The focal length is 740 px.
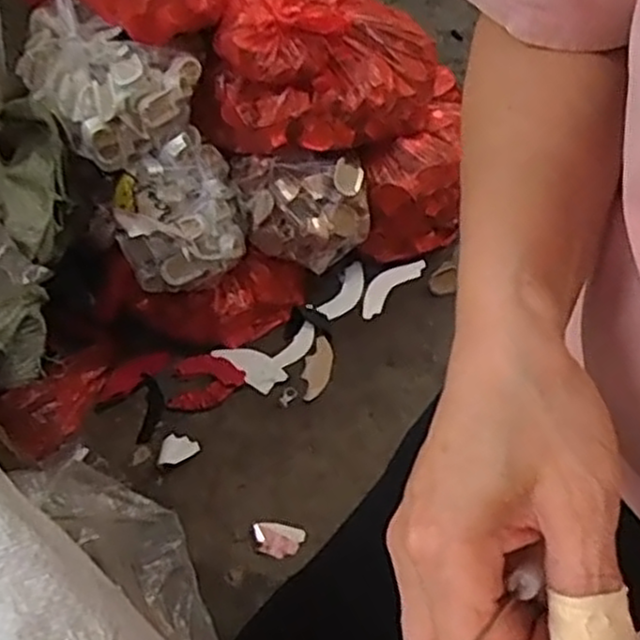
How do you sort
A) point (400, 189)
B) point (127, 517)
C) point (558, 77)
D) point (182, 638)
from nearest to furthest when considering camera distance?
point (558, 77) → point (182, 638) → point (127, 517) → point (400, 189)

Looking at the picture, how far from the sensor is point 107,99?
97.1 centimetres

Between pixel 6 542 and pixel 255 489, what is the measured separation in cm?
76.7

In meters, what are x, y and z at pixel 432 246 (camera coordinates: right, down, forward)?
(0.185, -0.121, 1.200)

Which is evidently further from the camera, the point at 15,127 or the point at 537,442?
the point at 15,127

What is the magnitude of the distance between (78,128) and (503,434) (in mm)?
927

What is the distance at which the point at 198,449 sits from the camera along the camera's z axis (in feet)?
3.52

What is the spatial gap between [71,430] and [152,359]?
0.487 ft

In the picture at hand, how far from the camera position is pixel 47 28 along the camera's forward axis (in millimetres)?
1029

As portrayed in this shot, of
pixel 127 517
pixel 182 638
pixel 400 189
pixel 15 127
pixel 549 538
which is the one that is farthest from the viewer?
pixel 400 189

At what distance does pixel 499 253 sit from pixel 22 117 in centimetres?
92.8

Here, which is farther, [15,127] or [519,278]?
[15,127]

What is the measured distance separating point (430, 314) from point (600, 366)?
87.5 centimetres

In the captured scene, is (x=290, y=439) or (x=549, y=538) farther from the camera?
(x=290, y=439)

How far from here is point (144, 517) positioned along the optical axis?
92.2 cm

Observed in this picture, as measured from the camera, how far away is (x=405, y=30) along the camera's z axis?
1130 mm

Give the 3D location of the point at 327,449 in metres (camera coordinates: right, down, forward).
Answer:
(0.012, 0.181, 1.052)

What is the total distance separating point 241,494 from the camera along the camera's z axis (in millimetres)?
1036

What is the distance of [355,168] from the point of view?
3.553 ft

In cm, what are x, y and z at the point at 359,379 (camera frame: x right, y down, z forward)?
(6.1, 8.8, 110.9)

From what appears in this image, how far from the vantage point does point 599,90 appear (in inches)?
11.22

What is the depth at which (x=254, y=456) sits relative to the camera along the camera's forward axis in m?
1.06

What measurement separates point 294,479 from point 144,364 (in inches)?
11.76
